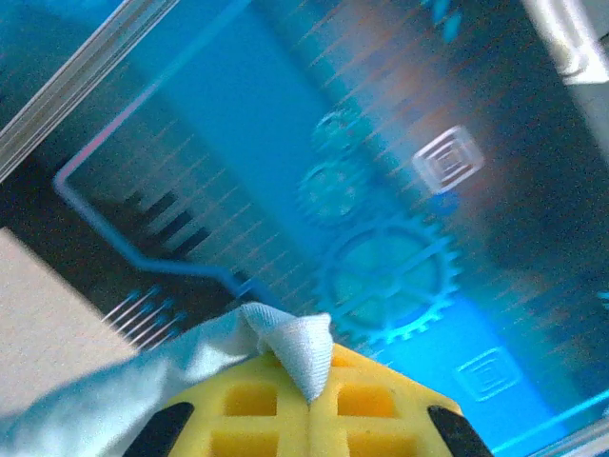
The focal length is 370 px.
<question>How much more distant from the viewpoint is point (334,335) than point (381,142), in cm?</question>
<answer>13.1 cm</answer>
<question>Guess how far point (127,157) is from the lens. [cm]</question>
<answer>63.2 cm</answer>
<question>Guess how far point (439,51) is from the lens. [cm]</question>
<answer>57.6 cm</answer>
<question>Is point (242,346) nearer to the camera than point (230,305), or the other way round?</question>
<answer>point (242,346)</answer>
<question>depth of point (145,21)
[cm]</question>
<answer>54.4 cm</answer>
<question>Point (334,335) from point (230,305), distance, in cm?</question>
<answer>21.9 cm</answer>
